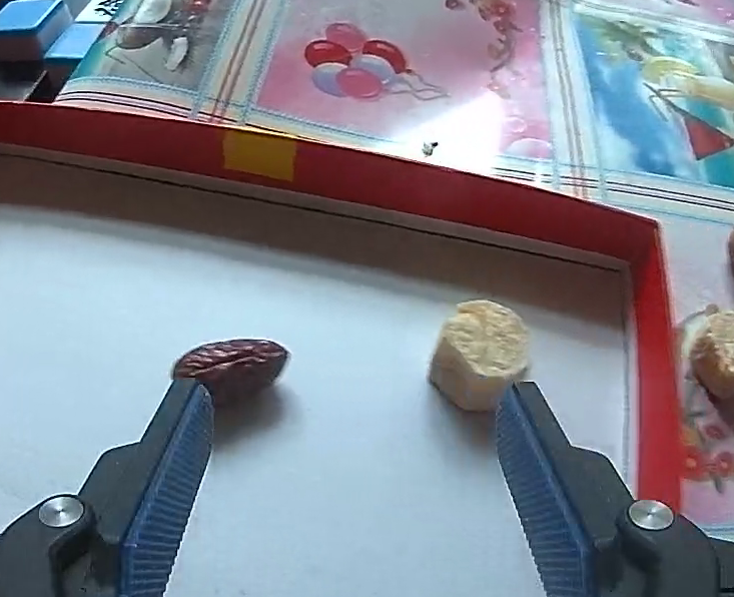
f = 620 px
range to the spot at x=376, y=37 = 26.3 cm.
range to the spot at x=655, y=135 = 25.2 cm.
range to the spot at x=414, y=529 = 16.0 cm.
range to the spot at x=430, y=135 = 25.0 cm.
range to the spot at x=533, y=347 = 19.2 cm.
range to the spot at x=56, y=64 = 25.1 cm.
